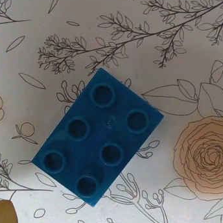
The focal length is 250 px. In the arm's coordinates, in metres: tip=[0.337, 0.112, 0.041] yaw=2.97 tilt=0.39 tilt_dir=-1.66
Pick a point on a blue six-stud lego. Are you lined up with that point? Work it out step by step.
Blue six-stud lego: at (97, 144)
Where the gripper would land: (143, 186)
Offset right in the image ≈ -0.017 m
Offset up in the image ≈ 0.024 m
Image right, in the arm's axes = (cos(yaw), sin(yaw)) = (cos(2.97), sin(2.97)) = (-0.985, 0.171)
Image up, in the arm's axes = (-sin(yaw), cos(yaw)) = (-0.171, -0.985)
Move = offset right · image right + offset up · image up = -0.017 · (-0.985, 0.171) + 0.024 · (-0.171, -0.985) = (0.013, -0.027) m
Goal = tip + move = (0.337, 0.112) + (0.013, -0.027) = (0.350, 0.085) m
Length of the move = √(0.013² + (-0.027)²) = 0.030 m
Lined up (within 0.02 m)? 0.030 ≥ 0.02, so no
